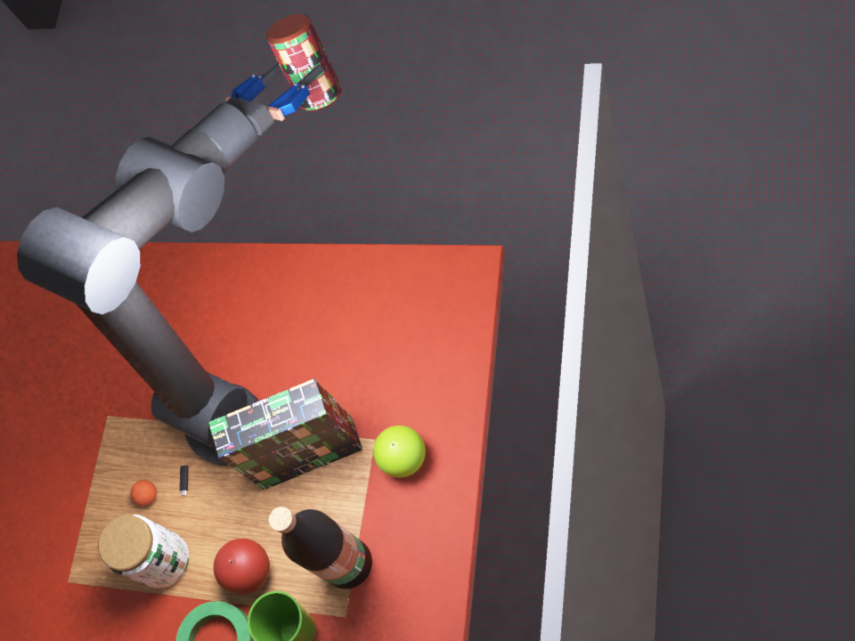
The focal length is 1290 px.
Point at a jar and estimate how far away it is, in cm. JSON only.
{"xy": [143, 551], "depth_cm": 181.2}
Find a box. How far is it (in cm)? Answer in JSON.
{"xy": [286, 434], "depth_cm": 179.1}
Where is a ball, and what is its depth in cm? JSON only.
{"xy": [143, 492], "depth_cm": 195.8}
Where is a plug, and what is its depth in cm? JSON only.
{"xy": [183, 479], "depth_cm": 198.5}
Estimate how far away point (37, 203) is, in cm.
333.1
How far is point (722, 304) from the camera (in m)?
2.82
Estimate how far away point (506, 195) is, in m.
3.04
